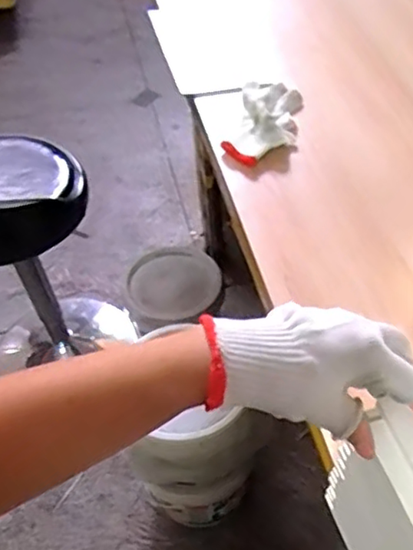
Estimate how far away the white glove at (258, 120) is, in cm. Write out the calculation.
Opposite edges: (251, 83), (251, 168)
True size: about 12.6 cm
Size in the image = 168 - 83 = 85 px
Focal length: about 610 px
Depth = focal length * true size / size in the image = 610 * 12.6 / 85 = 90.4 cm
